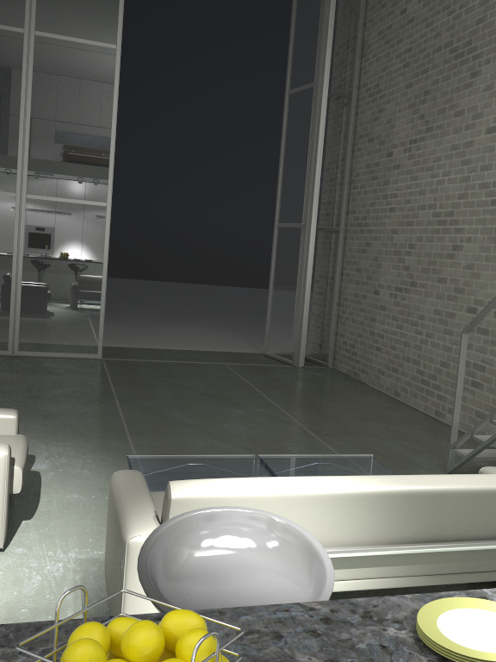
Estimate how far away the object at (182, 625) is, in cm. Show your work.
Edge pixels: (164, 647), (204, 620)
Real span ≈ 6.1 cm
Apparent span = √((204 - 164)² + (647 - 620)²) = 48 px
Focal length ≈ 760 px
Distance = focal length × real span / apparent span = 760 × 6.1 / 48 = 96.6 cm
